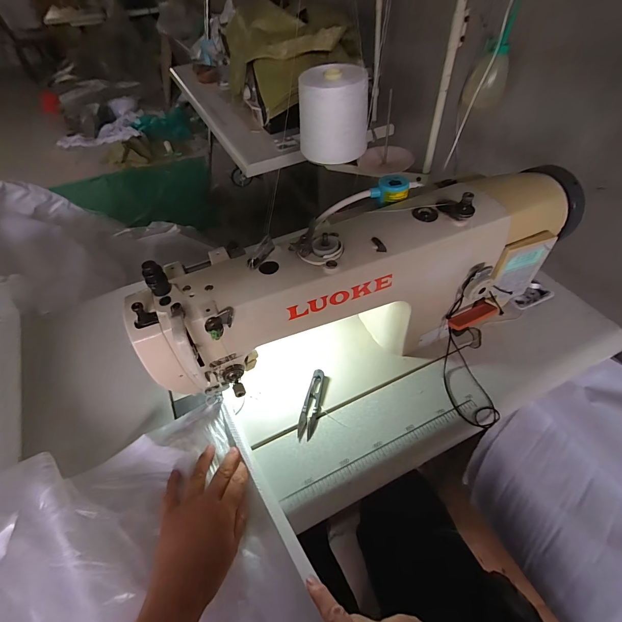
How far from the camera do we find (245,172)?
1.032m

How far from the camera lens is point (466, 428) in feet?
1.523

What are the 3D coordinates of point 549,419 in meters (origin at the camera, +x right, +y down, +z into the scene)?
(0.459, 0.209, 0.642)

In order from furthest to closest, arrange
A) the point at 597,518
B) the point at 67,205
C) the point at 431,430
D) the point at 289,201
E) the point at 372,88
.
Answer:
the point at 289,201 → the point at 67,205 → the point at 372,88 → the point at 597,518 → the point at 431,430

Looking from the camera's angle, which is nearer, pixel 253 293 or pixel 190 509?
pixel 253 293

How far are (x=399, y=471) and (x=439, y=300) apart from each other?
23.6 centimetres

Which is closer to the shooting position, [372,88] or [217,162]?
[372,88]

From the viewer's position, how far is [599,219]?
3.303ft

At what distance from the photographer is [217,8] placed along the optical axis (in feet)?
6.505

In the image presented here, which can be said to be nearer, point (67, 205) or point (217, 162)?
point (67, 205)

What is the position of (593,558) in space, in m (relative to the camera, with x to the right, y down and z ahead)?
(0.445, 0.389, 0.525)

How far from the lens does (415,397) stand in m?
0.486

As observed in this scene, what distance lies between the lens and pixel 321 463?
0.435 metres

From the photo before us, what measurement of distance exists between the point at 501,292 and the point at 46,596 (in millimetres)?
643

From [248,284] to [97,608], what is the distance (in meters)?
0.345

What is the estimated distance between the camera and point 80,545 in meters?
0.343

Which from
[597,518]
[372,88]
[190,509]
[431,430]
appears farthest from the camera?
[372,88]

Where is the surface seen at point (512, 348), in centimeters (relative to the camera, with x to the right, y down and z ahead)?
(32.9, 6.2, 54.6)

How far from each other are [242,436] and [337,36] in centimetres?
105.4

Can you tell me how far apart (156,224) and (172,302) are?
1486 mm

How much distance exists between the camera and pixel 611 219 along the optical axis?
96.3 centimetres

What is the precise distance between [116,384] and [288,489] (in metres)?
0.309

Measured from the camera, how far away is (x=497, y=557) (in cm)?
86.8
